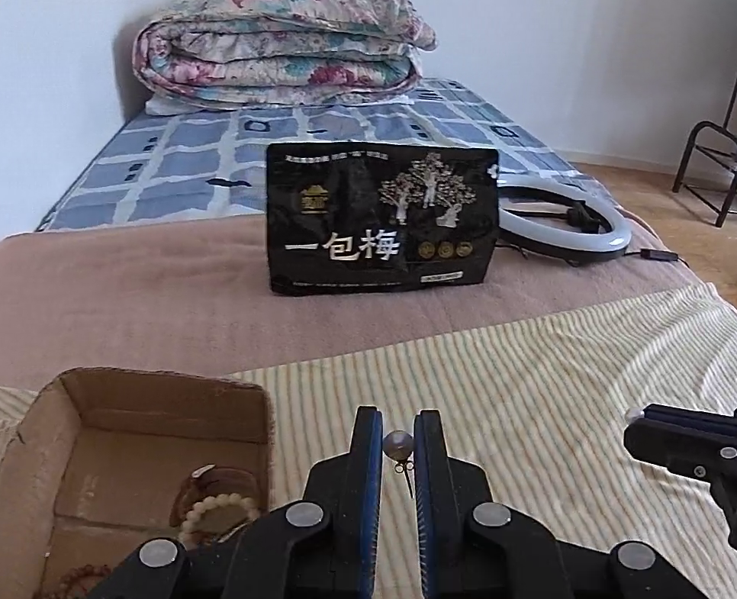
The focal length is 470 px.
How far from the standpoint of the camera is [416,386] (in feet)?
1.259

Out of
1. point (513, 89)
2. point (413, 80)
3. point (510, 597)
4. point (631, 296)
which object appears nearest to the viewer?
point (510, 597)

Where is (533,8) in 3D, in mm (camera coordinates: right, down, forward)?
(596, -1086, 1424)

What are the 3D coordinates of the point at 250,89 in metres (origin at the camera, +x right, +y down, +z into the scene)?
(-0.289, -0.504, 1.032)

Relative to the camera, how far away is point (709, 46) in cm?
153.1

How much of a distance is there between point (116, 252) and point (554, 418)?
19.83 inches

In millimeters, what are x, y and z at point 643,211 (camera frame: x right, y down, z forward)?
(1034, -336, 1541)

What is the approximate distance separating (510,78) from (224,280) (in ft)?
5.067

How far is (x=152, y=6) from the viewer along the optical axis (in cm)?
109.8

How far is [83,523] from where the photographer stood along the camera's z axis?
248 millimetres

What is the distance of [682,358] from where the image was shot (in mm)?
422

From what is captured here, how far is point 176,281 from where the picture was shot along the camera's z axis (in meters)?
0.477

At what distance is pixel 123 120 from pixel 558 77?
155.9 centimetres

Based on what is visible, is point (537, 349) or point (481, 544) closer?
point (481, 544)

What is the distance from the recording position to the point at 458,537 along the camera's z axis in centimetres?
7.7

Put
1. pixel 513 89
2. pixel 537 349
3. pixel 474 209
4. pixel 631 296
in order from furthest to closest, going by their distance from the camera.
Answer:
pixel 513 89 > pixel 631 296 > pixel 474 209 > pixel 537 349

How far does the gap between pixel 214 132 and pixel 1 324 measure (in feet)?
2.117

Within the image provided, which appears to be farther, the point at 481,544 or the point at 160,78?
the point at 160,78

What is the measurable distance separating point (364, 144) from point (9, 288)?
435 millimetres

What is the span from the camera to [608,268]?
562 mm

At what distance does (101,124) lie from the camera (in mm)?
858

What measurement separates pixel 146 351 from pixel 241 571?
376mm

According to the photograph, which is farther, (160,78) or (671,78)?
(671,78)
